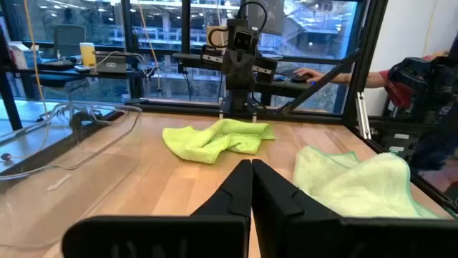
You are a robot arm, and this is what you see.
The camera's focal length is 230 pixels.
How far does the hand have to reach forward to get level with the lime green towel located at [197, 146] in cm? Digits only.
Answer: 38.2
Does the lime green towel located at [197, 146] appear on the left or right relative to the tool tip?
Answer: left
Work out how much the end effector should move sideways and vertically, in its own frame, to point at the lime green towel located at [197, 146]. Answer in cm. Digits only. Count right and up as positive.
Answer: [-8.6, -15.4]
